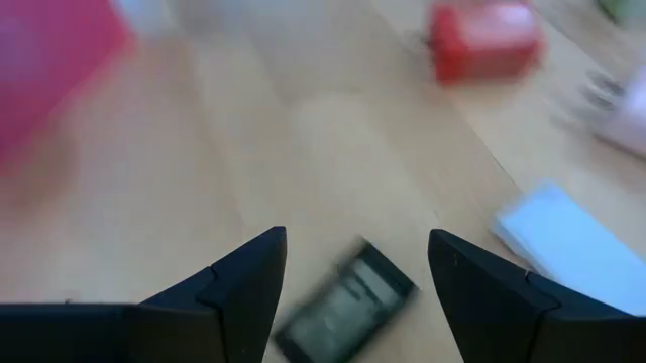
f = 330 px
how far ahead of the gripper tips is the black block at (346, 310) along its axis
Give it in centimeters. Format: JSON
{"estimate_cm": 2.2}

